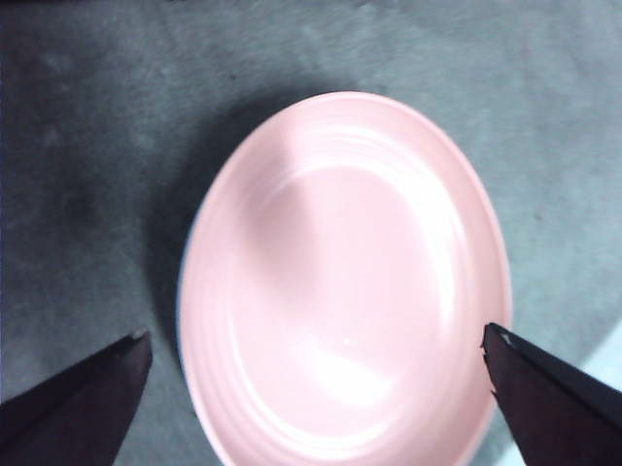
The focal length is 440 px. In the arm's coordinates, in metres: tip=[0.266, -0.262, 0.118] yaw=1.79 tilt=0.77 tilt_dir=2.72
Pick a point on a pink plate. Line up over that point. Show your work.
Pink plate: at (344, 274)
Where the gripper would land: (225, 340)
Error right in the image ≈ 0.064 m
Error up in the image ≈ 0.034 m
Image right, in the arm's axes = (cos(yaw), sin(yaw)) = (cos(1.79), sin(1.79)) = (-0.217, 0.976)
Image up, in the arm's axes = (-sin(yaw), cos(yaw)) = (-0.976, -0.217)
Move = error right × image right + error up × image up = 0.064 × (-0.217, 0.976) + 0.034 × (-0.976, -0.217) = (-0.047, 0.055) m
Target = tip + move = (0.266, -0.262) + (-0.047, 0.055) = (0.219, -0.207) m
Length of the move = √((-0.047)² + 0.055²) = 0.072 m
Lined up before moving (within 0.02 m)? 0.072 ≥ 0.02, so no
